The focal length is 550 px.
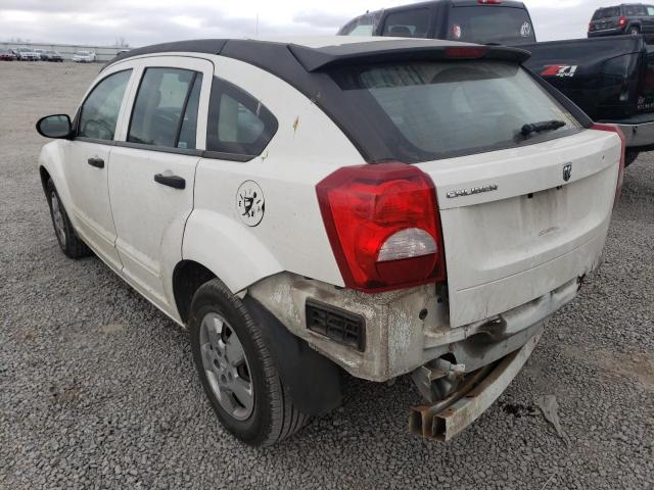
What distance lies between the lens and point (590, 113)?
220 inches

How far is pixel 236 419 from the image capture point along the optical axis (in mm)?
2488

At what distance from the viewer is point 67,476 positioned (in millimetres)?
2336

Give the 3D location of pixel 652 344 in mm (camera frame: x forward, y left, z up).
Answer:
(3242, -1931, -591)

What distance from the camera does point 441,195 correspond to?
68.9 inches

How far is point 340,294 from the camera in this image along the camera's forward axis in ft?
6.12

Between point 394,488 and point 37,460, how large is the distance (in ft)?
5.16

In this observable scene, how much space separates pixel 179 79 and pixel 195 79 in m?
0.19

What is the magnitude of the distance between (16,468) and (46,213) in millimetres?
4634

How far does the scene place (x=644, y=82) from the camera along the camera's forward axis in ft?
17.6

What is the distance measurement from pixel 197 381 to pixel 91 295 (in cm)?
156

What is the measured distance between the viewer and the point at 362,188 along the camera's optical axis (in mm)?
1721

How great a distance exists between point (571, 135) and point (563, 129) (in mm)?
58

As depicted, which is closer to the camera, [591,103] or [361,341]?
[361,341]

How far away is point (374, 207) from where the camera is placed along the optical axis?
1704 mm

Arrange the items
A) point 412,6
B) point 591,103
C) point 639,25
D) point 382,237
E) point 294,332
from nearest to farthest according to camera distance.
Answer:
point 382,237
point 294,332
point 591,103
point 412,6
point 639,25

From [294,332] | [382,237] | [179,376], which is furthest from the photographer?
[179,376]

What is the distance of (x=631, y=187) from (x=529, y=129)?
5406mm

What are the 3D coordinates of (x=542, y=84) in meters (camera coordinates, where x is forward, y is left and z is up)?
(2.80, -1.10, 0.83)

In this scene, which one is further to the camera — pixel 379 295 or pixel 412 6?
pixel 412 6

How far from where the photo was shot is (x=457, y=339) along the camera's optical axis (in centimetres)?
193

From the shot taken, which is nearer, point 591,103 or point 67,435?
point 67,435

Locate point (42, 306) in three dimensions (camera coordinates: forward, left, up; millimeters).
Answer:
(3910, 2036, -442)
